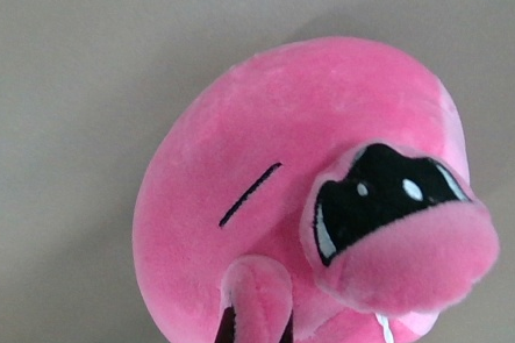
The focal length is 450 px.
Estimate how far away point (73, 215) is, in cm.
30.9
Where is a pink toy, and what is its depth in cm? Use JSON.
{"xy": [306, 191], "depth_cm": 17.4}
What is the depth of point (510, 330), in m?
0.363
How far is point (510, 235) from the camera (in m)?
0.332
